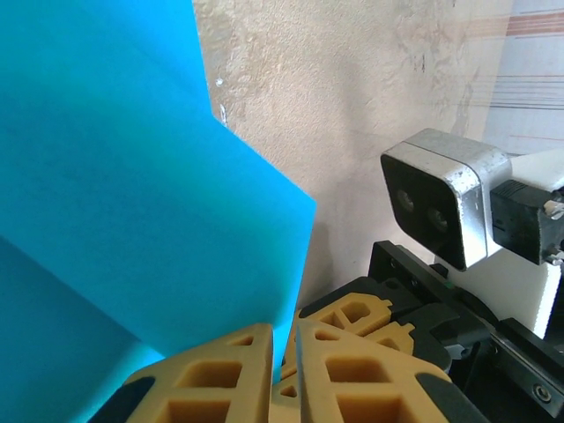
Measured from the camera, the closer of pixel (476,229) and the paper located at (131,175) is the paper located at (131,175).
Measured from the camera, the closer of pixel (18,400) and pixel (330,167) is pixel (18,400).
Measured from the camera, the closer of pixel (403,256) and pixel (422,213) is pixel (422,213).
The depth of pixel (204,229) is 8.4 centimeters.
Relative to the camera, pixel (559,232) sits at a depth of 10.4 centimeters.
